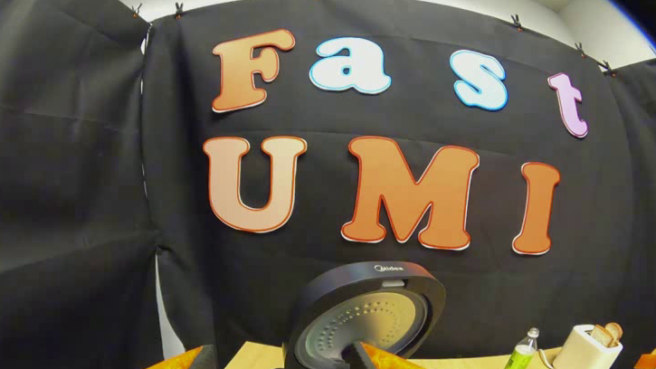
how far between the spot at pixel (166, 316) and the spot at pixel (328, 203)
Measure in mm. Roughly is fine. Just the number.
780
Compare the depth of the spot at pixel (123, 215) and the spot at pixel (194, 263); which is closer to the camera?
spot at pixel (123, 215)
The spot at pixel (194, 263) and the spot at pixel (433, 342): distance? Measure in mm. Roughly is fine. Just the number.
889
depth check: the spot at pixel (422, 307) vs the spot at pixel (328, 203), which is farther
spot at pixel (328, 203)
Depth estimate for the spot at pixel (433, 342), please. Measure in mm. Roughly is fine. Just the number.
745
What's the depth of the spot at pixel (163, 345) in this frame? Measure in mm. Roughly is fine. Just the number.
836
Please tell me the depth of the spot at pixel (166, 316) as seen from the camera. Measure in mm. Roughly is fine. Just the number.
856
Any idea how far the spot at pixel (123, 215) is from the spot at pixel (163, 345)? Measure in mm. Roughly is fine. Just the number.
627
